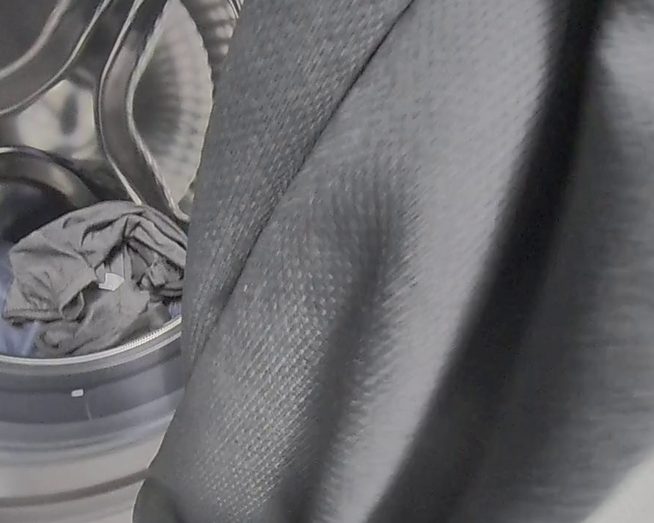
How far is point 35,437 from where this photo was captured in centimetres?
18.1

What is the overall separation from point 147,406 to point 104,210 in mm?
206

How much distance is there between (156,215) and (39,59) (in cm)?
20.5

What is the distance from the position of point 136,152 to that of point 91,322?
8.97 inches

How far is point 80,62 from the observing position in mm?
344

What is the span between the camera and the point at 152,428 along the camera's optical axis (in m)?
0.23

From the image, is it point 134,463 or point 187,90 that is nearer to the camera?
point 134,463

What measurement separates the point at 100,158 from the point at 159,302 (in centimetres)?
17.9

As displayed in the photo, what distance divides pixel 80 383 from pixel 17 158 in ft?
0.90

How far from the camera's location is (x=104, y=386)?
243 mm

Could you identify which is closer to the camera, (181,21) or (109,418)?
(109,418)

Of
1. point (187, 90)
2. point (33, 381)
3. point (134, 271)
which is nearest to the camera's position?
point (33, 381)

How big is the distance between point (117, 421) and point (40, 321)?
0.14 meters

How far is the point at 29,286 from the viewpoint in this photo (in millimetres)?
283

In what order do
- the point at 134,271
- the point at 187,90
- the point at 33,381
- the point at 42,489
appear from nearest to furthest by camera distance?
the point at 42,489 → the point at 33,381 → the point at 134,271 → the point at 187,90

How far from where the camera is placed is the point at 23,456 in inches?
6.85

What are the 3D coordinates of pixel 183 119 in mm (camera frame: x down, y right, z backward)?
(-179, -175, -458)

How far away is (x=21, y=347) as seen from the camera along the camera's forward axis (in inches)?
10.51

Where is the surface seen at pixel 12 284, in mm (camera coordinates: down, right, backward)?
(8, -274, -283)

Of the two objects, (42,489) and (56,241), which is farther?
(56,241)

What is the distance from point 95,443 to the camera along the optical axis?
20.6 centimetres

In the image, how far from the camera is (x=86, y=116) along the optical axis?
371 millimetres

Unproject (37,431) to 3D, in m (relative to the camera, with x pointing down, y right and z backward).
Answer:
(0.093, -0.176, -0.183)
